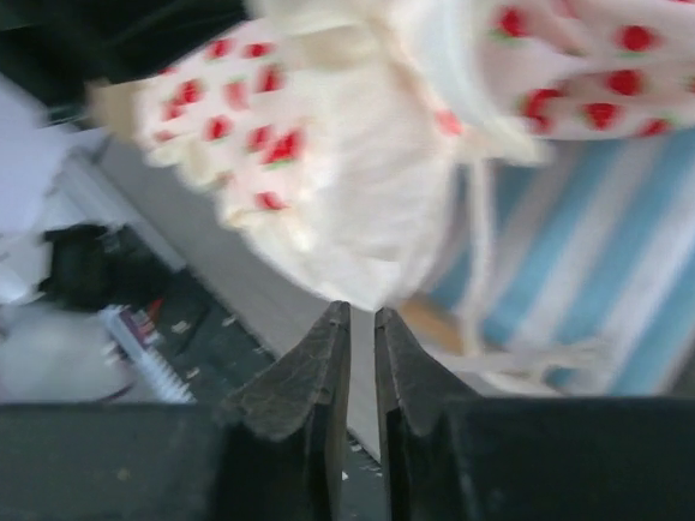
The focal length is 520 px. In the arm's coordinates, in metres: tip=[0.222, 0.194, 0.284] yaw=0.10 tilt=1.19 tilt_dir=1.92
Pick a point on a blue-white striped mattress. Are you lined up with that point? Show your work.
Blue-white striped mattress: pixel (637, 223)
Where the gripper would land if lowered straight down: (527, 344)
Error right in the picture ≈ 0.065 m
Error up in the picture ≈ 0.062 m
Picture right, in the arm's axes = (cos(yaw), sin(yaw)) = (cos(0.10), sin(0.10)) = (0.995, 0.100)
Picture up, in the arm's axes = (-sin(yaw), cos(yaw)) = (-0.100, 0.995)
Move = error right * picture right + error up * picture up = 0.065 * (0.995, 0.100) + 0.062 * (-0.100, 0.995) = (0.058, 0.068) m
New position = tip + move = (0.222, 0.194) + (0.058, 0.068) = (0.280, 0.262) m
Length of the move = sqrt(0.058^2 + 0.068^2) = 0.089 m
Lined up (within 0.02 m)? 0.089 >= 0.02, so no
